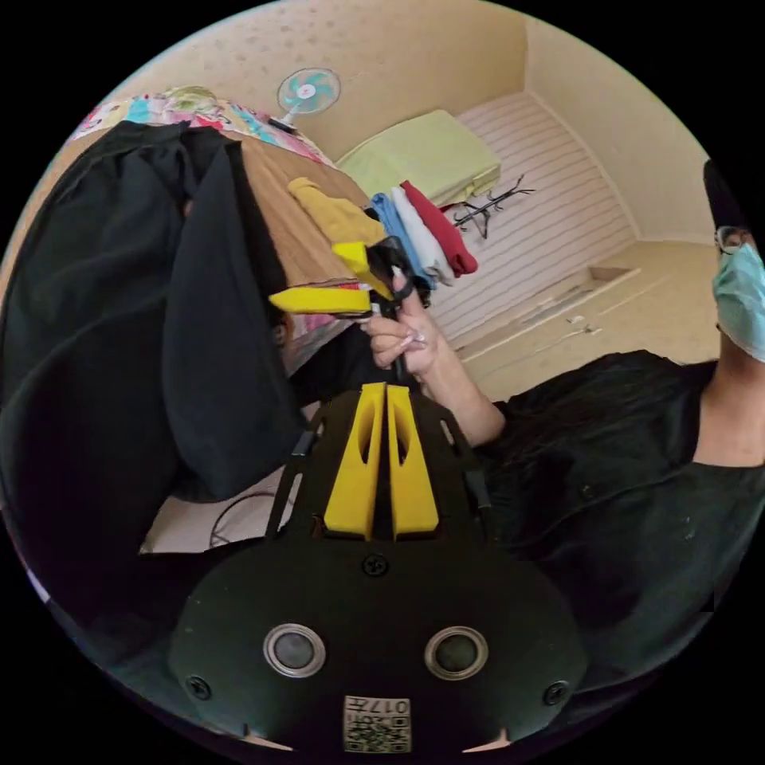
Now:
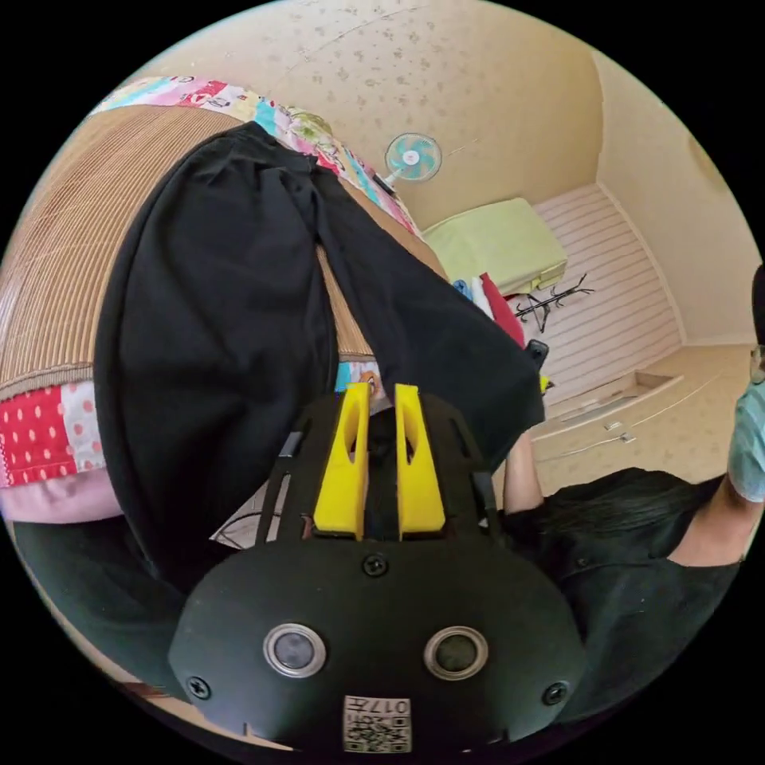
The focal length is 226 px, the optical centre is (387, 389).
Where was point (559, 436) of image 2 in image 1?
[521, 337]
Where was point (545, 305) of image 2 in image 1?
[484, 211]
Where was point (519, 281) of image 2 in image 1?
[452, 190]
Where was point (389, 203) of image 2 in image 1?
[289, 141]
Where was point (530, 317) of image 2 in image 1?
[470, 225]
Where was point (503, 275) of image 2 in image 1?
[433, 186]
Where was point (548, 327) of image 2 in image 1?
[491, 232]
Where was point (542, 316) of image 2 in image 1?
[482, 222]
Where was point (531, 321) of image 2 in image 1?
[471, 229]
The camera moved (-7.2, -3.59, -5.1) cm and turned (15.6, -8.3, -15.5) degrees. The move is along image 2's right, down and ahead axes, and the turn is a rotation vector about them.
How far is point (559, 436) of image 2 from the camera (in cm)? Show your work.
Match in image 1: (521, 337)
Lens distortion: too large to triangulate
Depth ~ 142.0 cm
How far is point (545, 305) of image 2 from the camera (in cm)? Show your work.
Match in image 1: (484, 211)
Lens distortion: too large to triangulate
Depth ~ 206.0 cm
